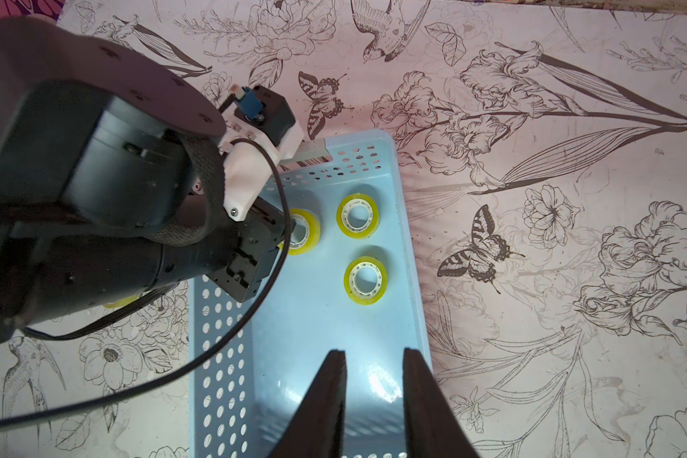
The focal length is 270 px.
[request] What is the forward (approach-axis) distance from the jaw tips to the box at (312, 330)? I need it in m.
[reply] About 0.160 m.
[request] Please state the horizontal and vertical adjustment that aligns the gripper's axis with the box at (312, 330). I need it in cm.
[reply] Left: 7.2 cm, down: 16.4 cm.
